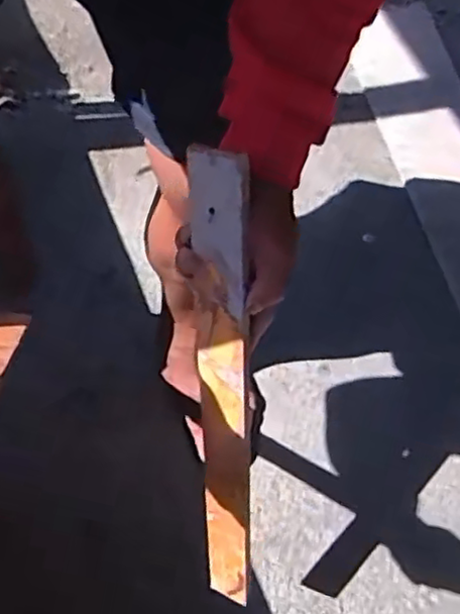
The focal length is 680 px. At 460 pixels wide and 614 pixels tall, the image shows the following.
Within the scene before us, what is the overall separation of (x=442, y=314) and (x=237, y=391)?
75.3 centimetres

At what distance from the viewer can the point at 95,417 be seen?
0.973 m

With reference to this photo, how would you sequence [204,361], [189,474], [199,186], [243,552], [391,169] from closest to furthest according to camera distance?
[199,186]
[204,361]
[243,552]
[189,474]
[391,169]

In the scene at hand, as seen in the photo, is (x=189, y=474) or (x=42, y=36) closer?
(x=189, y=474)

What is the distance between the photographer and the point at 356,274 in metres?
1.184

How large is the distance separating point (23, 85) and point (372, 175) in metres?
0.672

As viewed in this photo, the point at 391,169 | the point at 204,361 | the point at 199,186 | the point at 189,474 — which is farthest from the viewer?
the point at 391,169

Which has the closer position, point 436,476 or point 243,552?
point 243,552

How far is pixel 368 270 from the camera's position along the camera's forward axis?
1191 millimetres

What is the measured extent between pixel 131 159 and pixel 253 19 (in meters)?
0.764

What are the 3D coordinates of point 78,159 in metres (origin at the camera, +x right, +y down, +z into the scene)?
(-0.281, -0.270, 1.276)

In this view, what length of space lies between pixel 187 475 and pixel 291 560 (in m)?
0.180

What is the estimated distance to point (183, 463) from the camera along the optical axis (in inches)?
36.26

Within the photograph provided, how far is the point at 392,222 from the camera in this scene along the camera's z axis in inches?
48.50

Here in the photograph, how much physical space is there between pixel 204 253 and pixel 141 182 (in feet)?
2.296

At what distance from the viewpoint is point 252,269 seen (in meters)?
0.485

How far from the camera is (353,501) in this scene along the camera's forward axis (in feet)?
2.995

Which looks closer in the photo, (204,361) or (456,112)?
(204,361)

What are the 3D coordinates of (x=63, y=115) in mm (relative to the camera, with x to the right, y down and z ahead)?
(-313, -356, 1303)

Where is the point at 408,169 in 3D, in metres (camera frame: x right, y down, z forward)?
(0.329, -0.252, 1.282)

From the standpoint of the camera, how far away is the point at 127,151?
1188mm

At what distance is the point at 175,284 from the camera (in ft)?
2.588

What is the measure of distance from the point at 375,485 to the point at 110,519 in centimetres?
37.1
